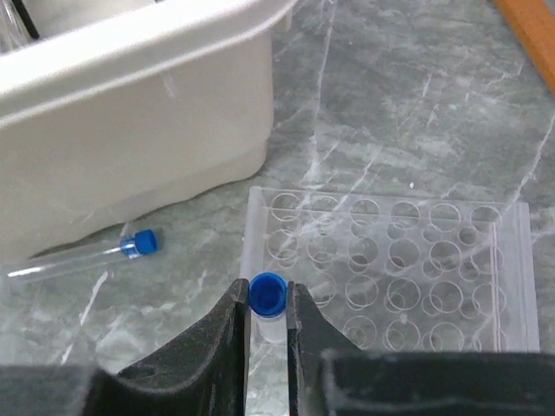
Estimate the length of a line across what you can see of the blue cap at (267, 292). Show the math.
Actual span ≈ 1.4 cm
Opposite edges: (267, 273), (267, 317)
Span in pixels = 317 - 273 = 44 px
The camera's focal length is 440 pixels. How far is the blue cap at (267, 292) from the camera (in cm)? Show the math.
Distance from the camera = focal length · actual span / span in pixels = 440 · 1.4 / 44 = 14.0 cm
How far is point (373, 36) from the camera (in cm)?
27.8
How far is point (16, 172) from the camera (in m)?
0.15
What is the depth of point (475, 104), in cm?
26.0
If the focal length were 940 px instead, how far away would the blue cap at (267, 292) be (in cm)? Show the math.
Distance from the camera = focal length · actual span / span in pixels = 940 · 1.4 / 44 = 29.9 cm
